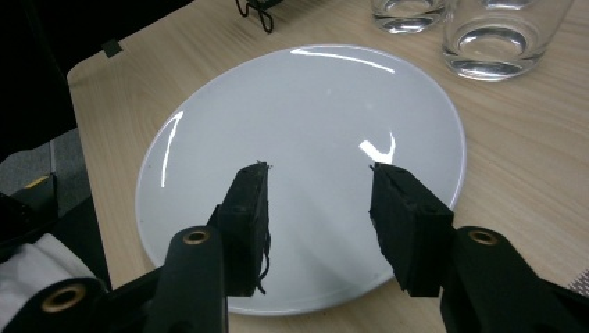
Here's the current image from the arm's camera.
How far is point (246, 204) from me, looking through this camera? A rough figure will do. 0.08 m
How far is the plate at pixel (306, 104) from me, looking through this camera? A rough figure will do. 0.23 m
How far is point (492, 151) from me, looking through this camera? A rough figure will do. 0.18 m
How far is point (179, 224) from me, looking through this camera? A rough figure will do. 0.18 m
